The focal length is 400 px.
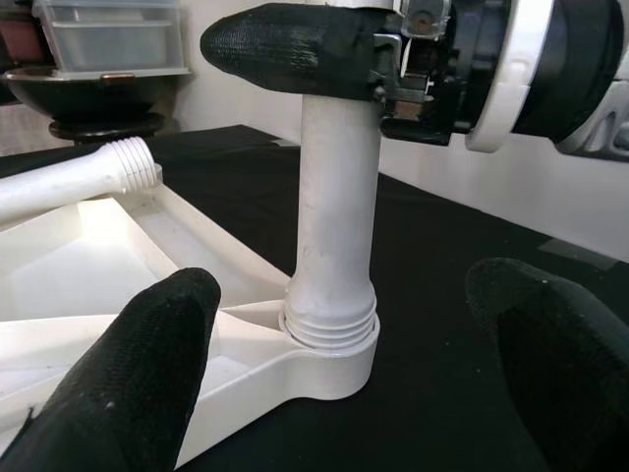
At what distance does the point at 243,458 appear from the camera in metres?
0.19

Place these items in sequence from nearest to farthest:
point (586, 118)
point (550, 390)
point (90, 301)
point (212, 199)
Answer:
point (550, 390) < point (586, 118) < point (90, 301) < point (212, 199)

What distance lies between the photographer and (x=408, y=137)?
0.15 meters

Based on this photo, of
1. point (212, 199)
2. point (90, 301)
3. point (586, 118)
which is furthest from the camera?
point (212, 199)

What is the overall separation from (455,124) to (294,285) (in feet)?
0.37

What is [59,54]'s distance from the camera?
0.81 metres

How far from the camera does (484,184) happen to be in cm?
46.6

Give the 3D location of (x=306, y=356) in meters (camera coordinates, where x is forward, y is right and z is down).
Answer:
(0.207, -0.006, 0.063)

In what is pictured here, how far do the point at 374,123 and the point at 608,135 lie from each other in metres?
0.09

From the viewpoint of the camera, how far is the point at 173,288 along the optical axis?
0.272 feet

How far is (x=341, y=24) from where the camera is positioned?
0.439 feet

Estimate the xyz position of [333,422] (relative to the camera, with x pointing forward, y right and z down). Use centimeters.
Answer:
(21.3, 0.8, 10.0)

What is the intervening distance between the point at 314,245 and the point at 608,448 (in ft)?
0.47

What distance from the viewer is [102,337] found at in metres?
0.07

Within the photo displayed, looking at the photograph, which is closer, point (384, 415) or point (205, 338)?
point (205, 338)

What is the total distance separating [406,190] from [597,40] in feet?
1.37

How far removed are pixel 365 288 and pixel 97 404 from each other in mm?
160

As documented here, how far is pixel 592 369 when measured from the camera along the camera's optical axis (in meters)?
0.06

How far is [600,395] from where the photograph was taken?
6.1 cm

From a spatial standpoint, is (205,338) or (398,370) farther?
(398,370)

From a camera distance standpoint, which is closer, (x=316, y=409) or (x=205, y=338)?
(x=205, y=338)

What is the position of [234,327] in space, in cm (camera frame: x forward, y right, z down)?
(21.4, -4.4, 5.0)

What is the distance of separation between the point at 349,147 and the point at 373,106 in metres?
0.02
